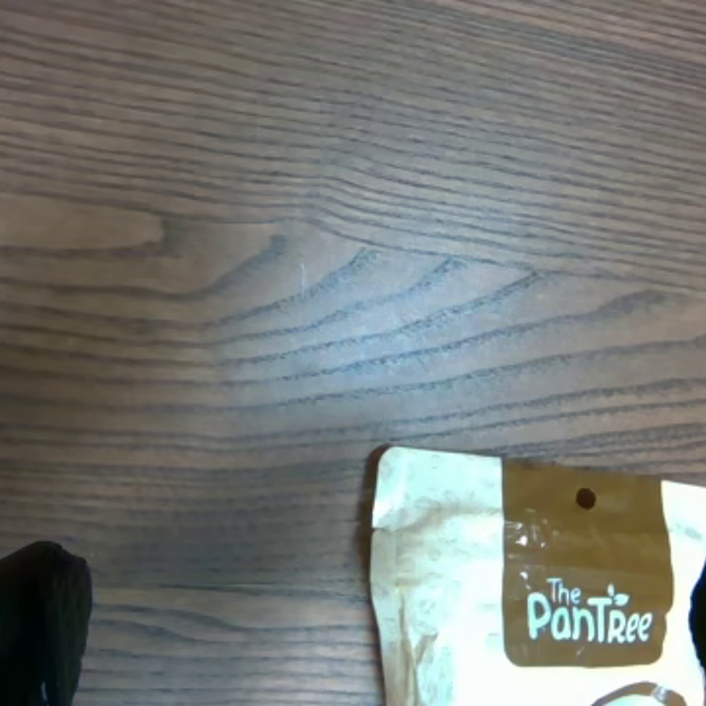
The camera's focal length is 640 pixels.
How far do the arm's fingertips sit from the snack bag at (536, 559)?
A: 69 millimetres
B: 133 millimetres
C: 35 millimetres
B: 133 millimetres
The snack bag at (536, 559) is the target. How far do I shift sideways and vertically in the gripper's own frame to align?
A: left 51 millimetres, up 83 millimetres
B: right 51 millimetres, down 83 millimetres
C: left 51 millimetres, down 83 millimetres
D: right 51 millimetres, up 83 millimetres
B: right 51 millimetres, down 83 millimetres
